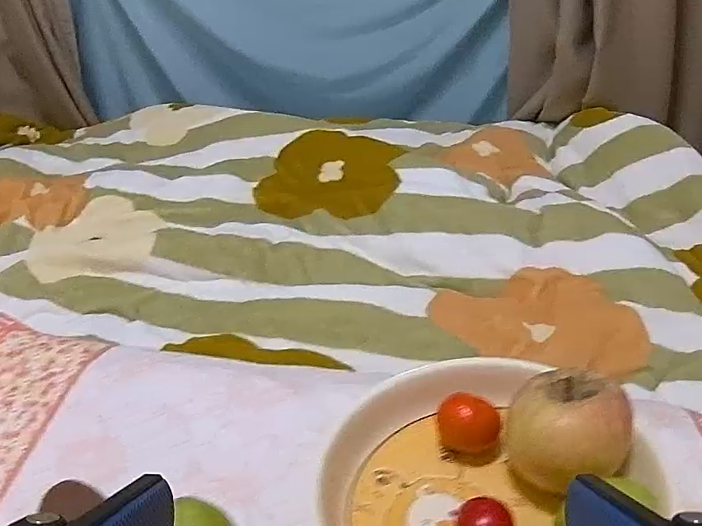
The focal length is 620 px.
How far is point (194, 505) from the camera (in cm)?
28.4
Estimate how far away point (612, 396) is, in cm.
30.3
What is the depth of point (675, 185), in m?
0.944
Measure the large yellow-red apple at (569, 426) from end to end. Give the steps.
Actual size: about 6.9 cm
Endpoints: (549, 494), (587, 372)
Size in pixels = sqrt((587 - 549)^2 + (494 - 372)^2) = 128 px
